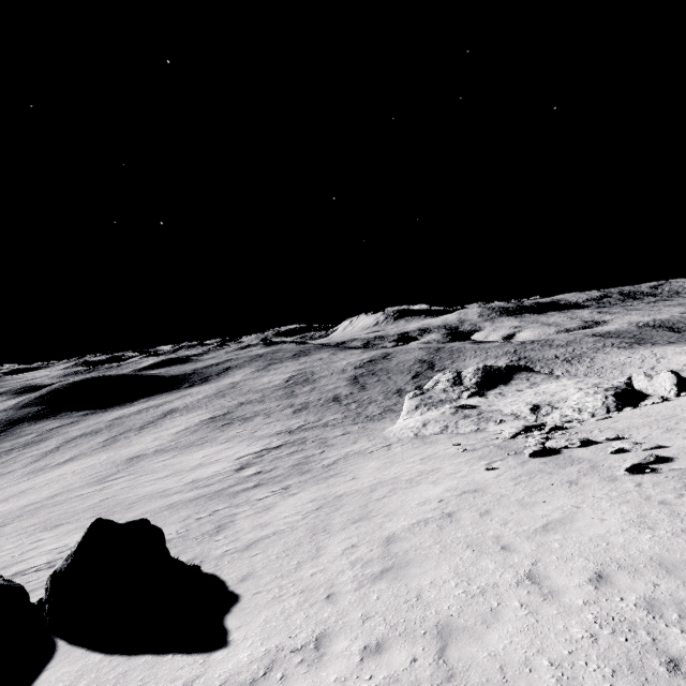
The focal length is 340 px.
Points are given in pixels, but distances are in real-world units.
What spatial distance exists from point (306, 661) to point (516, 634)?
339 centimetres

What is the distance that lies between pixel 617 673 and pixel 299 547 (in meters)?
8.35

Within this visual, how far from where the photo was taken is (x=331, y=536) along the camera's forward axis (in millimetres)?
11008

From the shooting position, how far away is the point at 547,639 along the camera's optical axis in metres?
5.00

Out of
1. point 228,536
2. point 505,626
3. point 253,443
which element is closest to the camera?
point 505,626

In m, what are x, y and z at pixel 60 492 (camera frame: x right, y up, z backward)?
(-27.20, -14.40, -33.03)

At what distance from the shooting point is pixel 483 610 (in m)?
5.95

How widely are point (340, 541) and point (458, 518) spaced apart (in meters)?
3.62

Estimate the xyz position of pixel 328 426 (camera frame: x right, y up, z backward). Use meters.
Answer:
(-1.86, -10.68, -44.09)

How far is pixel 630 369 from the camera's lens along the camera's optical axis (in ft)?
157

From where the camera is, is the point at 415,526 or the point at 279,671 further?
the point at 415,526

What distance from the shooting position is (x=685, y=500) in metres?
8.20

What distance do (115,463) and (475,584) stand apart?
2009 inches

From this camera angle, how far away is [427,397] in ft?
145

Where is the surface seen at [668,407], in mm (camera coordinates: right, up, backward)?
(18583, -3704, -19594)

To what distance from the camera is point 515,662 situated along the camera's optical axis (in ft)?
15.5

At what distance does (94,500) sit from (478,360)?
71.6 metres

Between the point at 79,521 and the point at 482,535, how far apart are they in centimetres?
2356

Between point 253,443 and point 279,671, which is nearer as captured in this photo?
point 279,671

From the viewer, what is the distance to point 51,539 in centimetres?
1812

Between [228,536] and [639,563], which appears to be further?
[228,536]

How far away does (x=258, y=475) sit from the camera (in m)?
24.2

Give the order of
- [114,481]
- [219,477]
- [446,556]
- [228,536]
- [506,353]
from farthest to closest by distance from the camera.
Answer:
[506,353] > [114,481] > [219,477] > [228,536] > [446,556]
